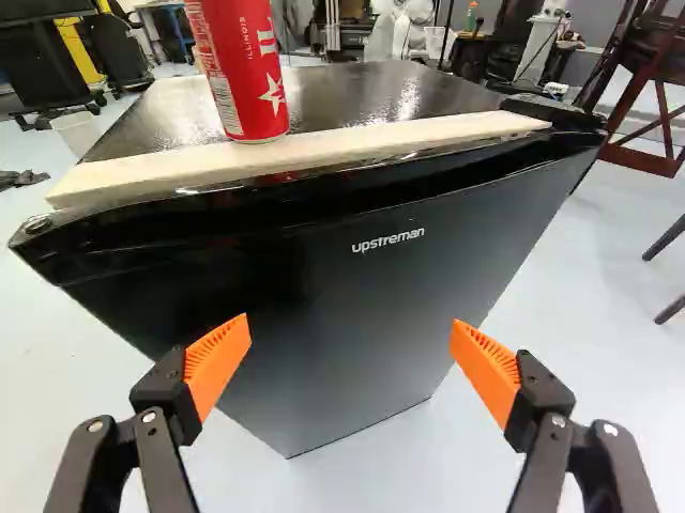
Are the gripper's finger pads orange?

Yes, both of the gripper's finger pads are orange.

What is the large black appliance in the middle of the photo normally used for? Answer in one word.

Cooling

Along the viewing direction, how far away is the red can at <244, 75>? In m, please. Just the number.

0.188

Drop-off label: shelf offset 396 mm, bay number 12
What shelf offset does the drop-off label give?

396 mm

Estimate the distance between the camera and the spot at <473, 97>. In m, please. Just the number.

0.321

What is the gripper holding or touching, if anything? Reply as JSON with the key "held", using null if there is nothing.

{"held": null}

